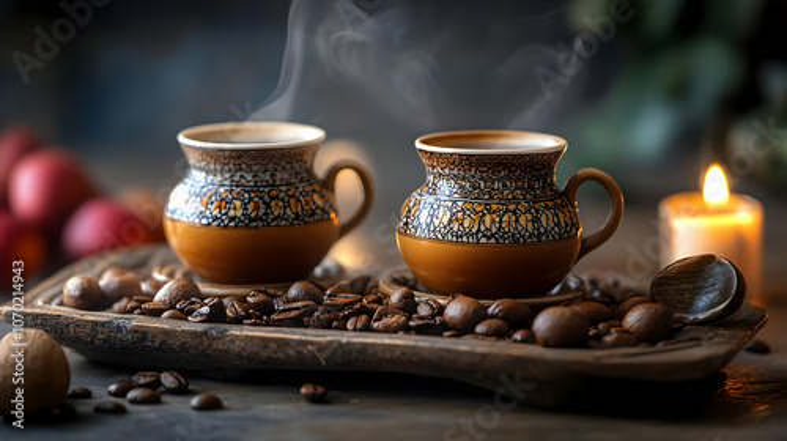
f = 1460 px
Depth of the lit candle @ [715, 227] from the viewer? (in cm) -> Estimated at 77.3 cm.
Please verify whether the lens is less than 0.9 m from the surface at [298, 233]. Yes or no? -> Yes
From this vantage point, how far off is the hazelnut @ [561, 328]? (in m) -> Roughly 0.568 m from the viewpoint.
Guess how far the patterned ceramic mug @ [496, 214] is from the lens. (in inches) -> Around 24.5 in.
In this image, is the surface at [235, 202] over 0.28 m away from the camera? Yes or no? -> Yes
